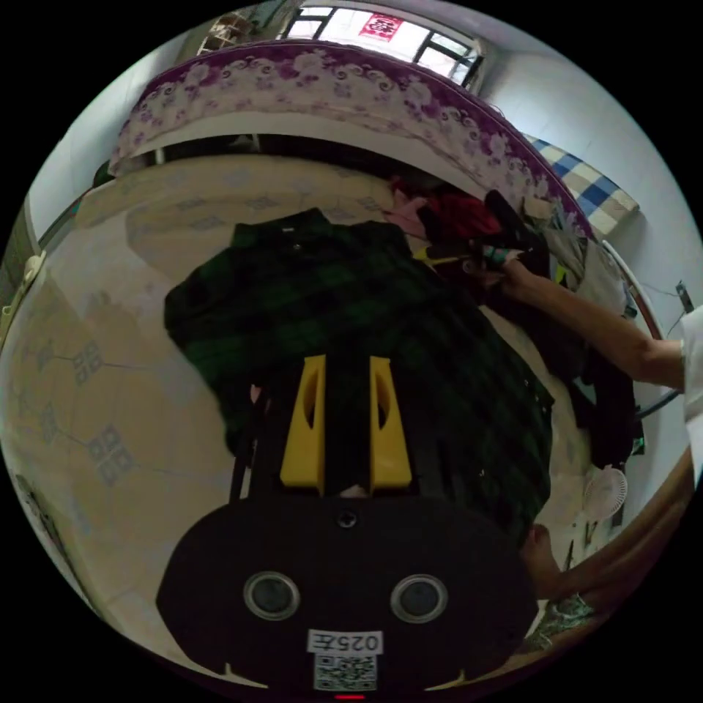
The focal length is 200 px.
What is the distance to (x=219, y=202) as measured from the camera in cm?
42.0

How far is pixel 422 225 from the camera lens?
0.656 metres

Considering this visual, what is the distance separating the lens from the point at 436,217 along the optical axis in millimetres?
646

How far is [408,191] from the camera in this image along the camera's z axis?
0.681 metres

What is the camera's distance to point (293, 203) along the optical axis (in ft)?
1.708

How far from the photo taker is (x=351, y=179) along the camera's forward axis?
645 mm

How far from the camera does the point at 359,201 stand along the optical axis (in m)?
0.631

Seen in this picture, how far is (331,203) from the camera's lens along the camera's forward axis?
57.7 cm

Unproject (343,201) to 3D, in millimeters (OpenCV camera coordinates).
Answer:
(-43, -556, 602)

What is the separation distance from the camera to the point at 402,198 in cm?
67.4
